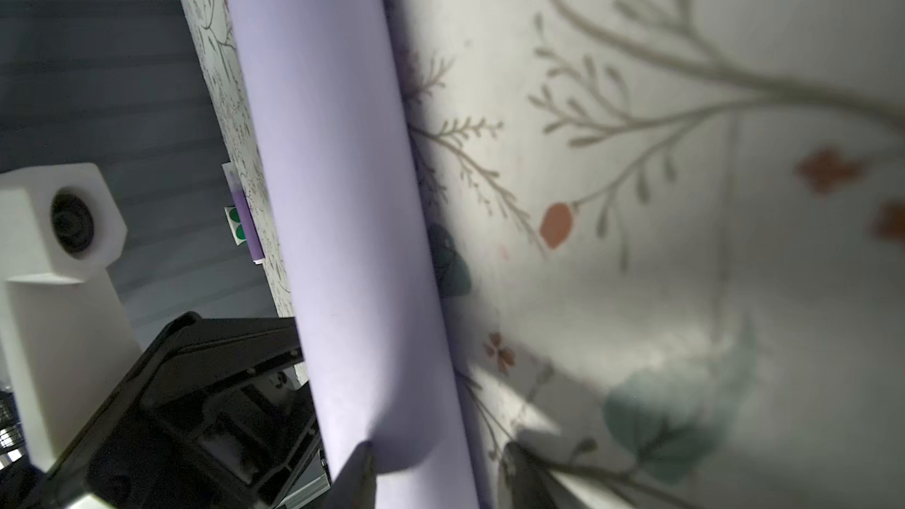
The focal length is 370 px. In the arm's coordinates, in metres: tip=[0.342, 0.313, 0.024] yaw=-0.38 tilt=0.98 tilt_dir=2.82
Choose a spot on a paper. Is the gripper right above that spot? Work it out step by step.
Paper: at (339, 212)
Spot straight below the gripper: (443, 462)
Error right in the image ~ -0.025 m
Error up in the image ~ 0.058 m
Image right, in the arm's axes = (cos(yaw), sin(yaw)) = (cos(-0.38), sin(-0.38)) = (0.929, -0.371)
Image up, in the arm's axes = (-sin(yaw), cos(yaw)) = (0.371, 0.929)
Move = error right * image right + error up * image up = -0.025 * (0.929, -0.371) + 0.058 * (0.371, 0.929) = (-0.002, 0.063) m
New position = tip + move = (0.342, 0.313) + (-0.002, 0.063) = (0.340, 0.376) m
Distance to move = sqrt((-0.002)**2 + 0.063**2) = 0.063 m
Lined up (within 0.02 m)? 0.063 >= 0.02, so no
